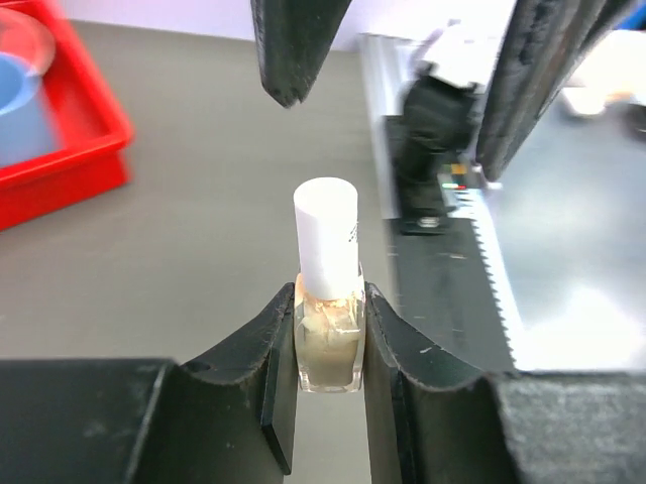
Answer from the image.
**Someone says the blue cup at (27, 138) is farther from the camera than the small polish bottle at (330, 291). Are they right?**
Yes.

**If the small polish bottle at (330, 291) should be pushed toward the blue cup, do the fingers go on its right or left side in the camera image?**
Right.

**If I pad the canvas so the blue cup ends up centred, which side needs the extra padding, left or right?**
Left.

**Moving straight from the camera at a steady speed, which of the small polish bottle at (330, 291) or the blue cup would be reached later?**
The blue cup.

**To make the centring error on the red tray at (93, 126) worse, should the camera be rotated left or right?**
Right.

